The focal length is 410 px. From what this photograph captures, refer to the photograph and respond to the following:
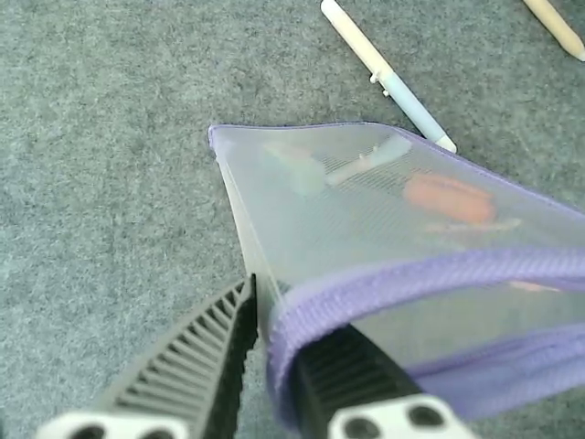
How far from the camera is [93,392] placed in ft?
0.770

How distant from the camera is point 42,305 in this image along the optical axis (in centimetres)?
23.4

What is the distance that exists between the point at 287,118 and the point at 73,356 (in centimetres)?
18.3

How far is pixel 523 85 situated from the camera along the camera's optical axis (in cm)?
26.3

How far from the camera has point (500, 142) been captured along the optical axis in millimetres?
264

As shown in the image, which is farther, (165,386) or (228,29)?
(228,29)

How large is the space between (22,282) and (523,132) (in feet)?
1.027

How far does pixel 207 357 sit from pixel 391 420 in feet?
0.140

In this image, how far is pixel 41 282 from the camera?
23.6 cm

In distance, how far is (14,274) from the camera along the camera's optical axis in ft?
0.772

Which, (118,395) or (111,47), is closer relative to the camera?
(118,395)

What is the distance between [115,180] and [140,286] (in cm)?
6.3

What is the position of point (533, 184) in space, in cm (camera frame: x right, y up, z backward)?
(15.9, 2.0, -26.8)

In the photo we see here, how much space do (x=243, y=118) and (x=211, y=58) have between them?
39mm

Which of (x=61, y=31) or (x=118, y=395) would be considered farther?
(x=61, y=31)

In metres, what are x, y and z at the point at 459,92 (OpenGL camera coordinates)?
(0.108, 0.077, -0.260)

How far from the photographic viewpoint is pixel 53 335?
0.766 ft

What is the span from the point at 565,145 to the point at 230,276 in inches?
8.95

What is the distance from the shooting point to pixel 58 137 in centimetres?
24.2

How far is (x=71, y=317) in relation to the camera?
9.24 inches

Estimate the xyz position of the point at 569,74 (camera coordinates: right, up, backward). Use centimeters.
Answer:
(18.1, 9.0, -26.5)
